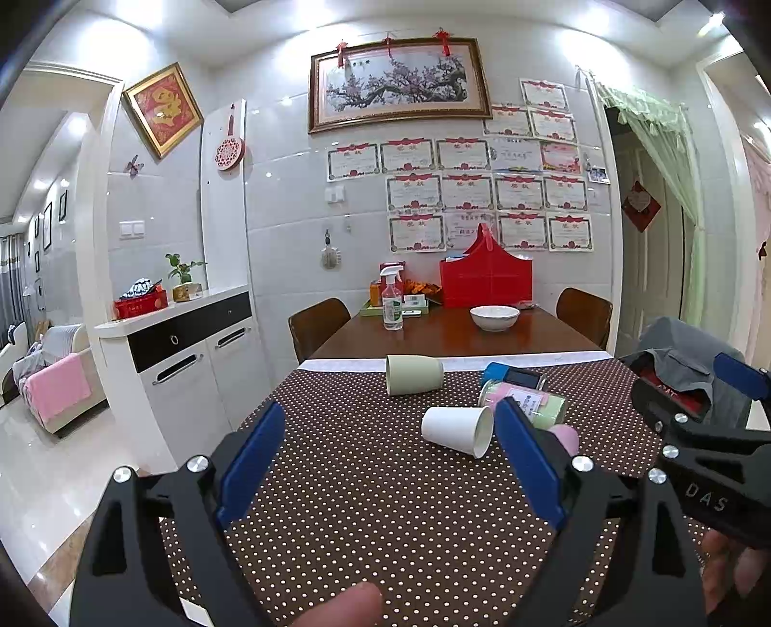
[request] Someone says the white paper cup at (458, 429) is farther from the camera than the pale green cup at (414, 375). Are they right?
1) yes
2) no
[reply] 2) no
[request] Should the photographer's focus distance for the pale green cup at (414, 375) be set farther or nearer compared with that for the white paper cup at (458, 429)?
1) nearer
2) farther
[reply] 2) farther
